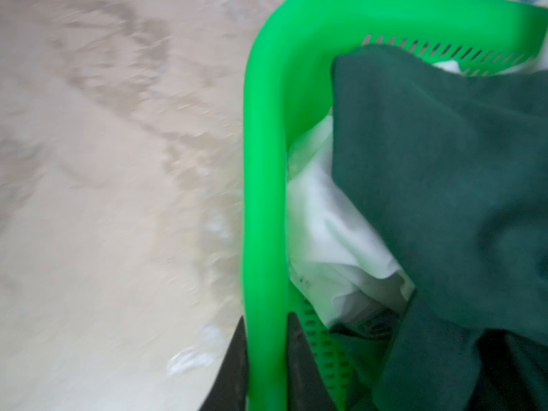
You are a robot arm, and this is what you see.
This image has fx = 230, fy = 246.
Of the surface at (251, 57) and the surface at (236, 173), which sits deeper in the scene?
the surface at (236, 173)
Of the surface at (352, 49) and the surface at (61, 66), which sits deeper in the scene?
the surface at (61, 66)
Of the surface at (136, 334) and the surface at (173, 85), which sits deeper in the scene?
the surface at (173, 85)
Need depth of the surface at (50, 114) from the camera.
about 0.181 m
